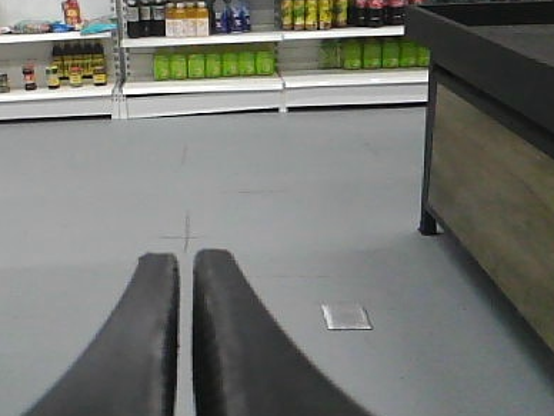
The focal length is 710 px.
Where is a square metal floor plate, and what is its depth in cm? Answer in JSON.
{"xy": [341, 315], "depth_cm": 189.4}
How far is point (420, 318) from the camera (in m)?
1.86
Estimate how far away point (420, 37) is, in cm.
203.4
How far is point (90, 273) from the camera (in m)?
2.17
